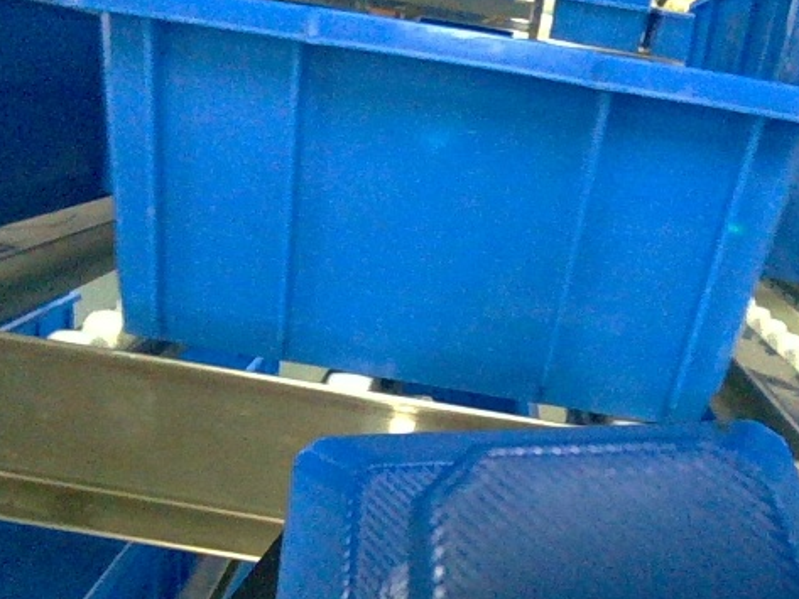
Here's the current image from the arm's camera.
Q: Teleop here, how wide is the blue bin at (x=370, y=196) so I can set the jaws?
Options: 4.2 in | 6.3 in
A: 6.3 in
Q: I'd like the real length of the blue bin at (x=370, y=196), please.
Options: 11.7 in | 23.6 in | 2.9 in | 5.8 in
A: 11.7 in
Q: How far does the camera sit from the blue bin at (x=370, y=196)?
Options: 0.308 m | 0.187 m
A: 0.308 m
